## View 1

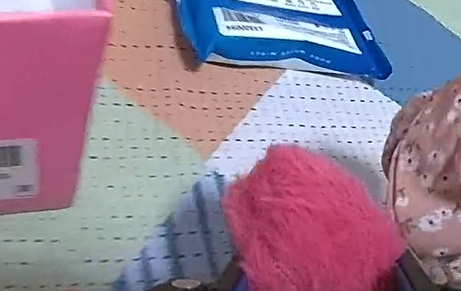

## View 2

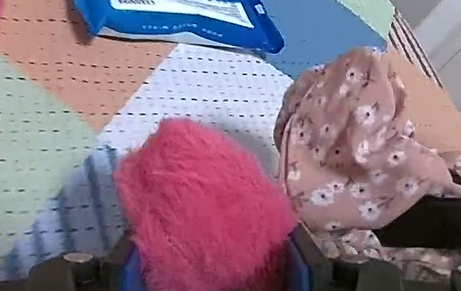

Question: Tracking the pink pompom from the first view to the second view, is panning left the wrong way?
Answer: no

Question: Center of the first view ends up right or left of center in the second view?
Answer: left

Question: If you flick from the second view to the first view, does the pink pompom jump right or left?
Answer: right

